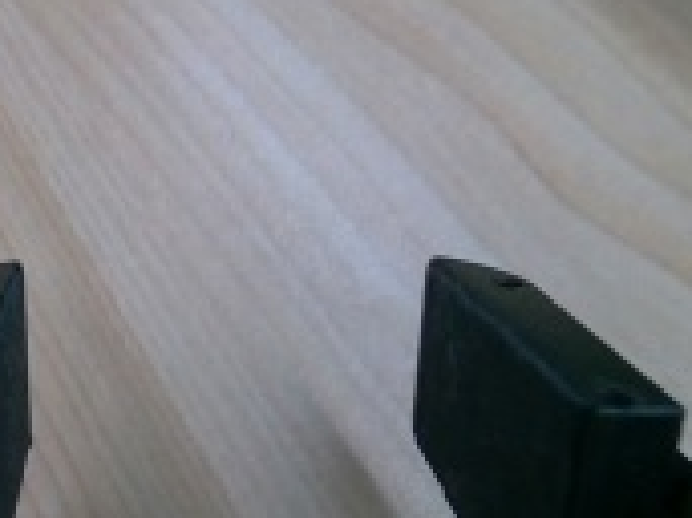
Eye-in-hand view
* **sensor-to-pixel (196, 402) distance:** 12 centimeters
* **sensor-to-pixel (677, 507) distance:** 8 centimeters
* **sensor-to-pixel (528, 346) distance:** 8 centimeters
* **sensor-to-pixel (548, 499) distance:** 8 centimeters
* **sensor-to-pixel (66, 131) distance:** 14 centimeters
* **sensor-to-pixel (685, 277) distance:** 15 centimeters
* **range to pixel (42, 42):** 15 centimeters
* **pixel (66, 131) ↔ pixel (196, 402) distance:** 5 centimeters
